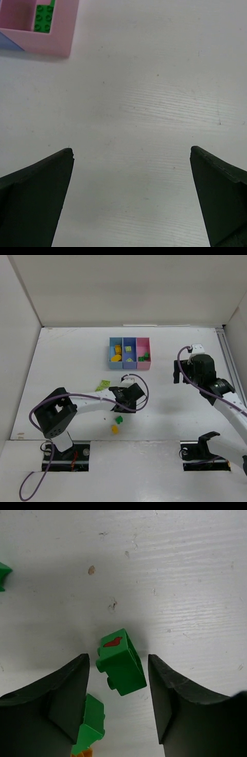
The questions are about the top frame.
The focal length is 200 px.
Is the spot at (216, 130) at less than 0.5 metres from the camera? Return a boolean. true
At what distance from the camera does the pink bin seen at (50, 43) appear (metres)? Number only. 0.293
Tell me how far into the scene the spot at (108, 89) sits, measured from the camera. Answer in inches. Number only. 12.9
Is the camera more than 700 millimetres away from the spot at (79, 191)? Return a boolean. false
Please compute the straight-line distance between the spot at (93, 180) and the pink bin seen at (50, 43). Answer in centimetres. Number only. 20.8
